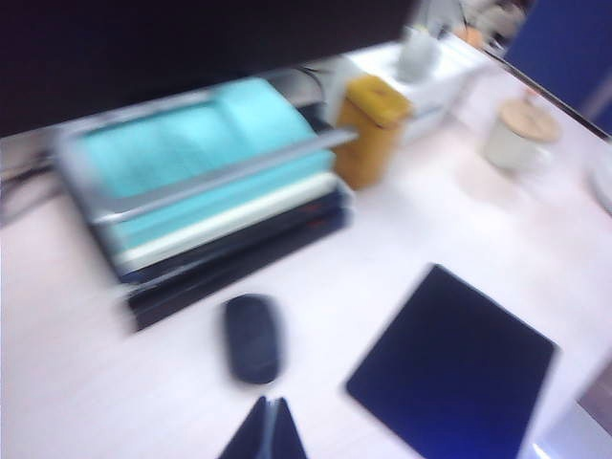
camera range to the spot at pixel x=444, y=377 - 47.2 centimetres.
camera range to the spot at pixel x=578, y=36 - 114.9 centimetres.
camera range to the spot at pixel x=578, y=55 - 116.4 centimetres.
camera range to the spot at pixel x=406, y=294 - 53.3 centimetres.
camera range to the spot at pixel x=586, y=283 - 60.3 centimetres.
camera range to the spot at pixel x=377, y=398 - 44.4 centimetres.
